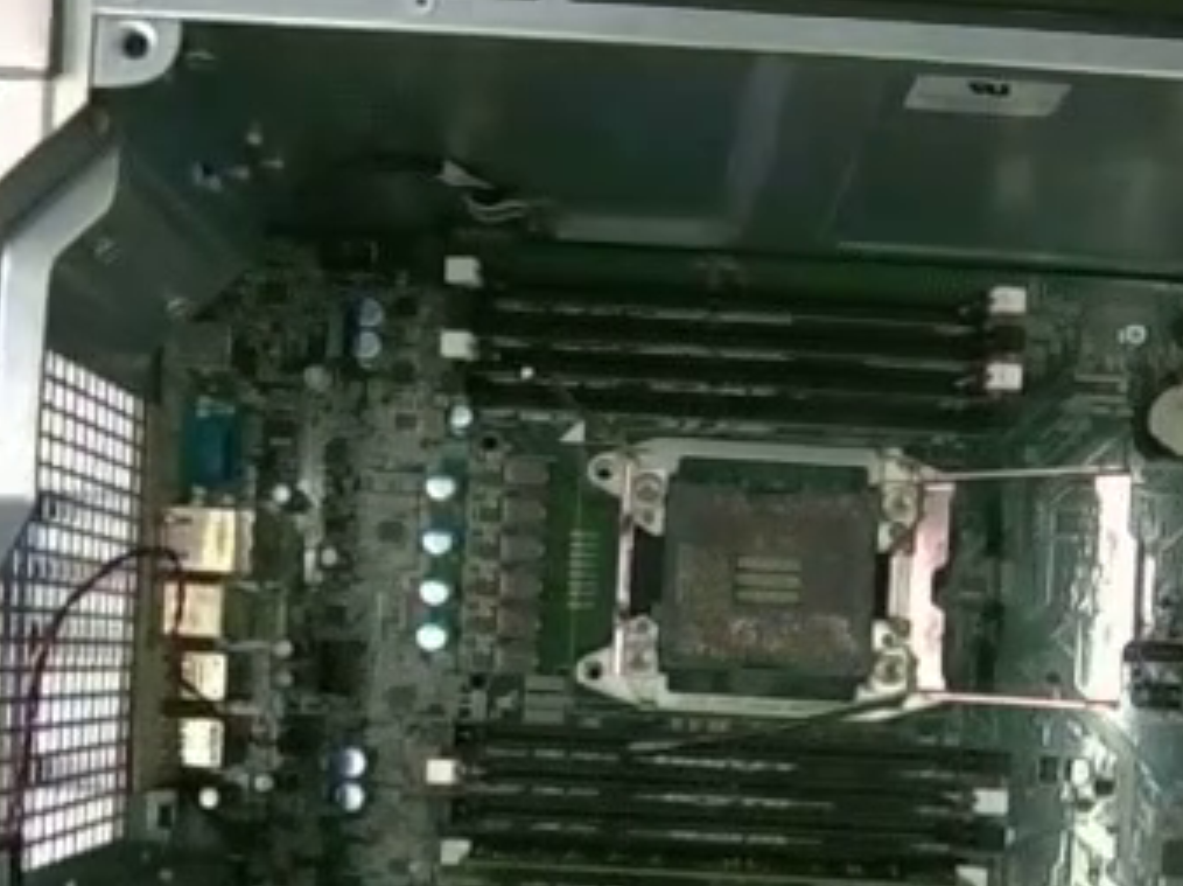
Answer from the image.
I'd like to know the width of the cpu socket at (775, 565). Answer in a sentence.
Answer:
The real width of the cpu socket at (775, 565) is roughly 8.7 centimeters.
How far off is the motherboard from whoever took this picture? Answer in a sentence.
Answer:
From the viewpoint of this photo, the motherboard is 38.7 centimeters away.
